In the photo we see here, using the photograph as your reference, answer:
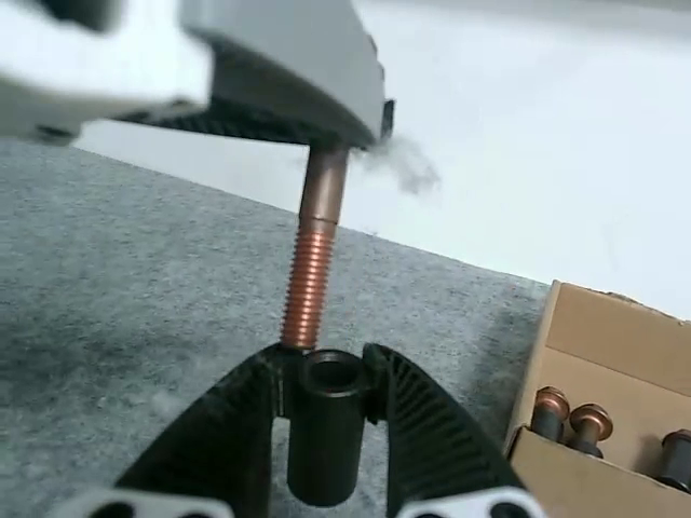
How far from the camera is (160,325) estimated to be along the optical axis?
29.8cm

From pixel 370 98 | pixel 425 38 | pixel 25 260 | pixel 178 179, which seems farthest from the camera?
pixel 178 179

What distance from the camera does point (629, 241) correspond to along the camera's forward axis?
399 millimetres

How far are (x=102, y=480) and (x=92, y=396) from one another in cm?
5.3

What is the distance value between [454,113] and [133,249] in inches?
11.37

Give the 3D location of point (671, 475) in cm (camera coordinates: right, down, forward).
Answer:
(14.7, 10.2, 22.8)

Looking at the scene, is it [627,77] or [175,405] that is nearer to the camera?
[175,405]

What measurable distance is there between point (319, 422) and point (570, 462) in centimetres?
11.9

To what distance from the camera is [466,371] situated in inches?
11.84

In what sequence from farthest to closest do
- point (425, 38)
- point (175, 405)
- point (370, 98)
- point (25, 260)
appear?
point (425, 38) > point (25, 260) > point (175, 405) > point (370, 98)

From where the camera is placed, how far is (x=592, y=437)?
24.9 cm

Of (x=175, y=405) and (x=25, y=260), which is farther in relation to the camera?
(x=25, y=260)

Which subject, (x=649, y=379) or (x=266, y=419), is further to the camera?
(x=649, y=379)

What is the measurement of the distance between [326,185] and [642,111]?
1.128 ft

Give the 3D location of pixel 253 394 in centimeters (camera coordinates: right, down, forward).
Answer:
(-2.2, 2.8, 10.3)

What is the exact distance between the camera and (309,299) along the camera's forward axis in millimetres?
120

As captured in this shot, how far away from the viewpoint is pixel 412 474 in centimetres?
8.3

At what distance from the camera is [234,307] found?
0.33 metres

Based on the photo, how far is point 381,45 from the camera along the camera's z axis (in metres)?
0.43

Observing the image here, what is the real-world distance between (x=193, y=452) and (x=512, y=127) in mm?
386

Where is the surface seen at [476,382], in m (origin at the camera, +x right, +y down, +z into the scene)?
(0.070, 0.074, 0.293)

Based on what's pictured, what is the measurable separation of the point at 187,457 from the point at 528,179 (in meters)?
0.39

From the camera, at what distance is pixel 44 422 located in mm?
218
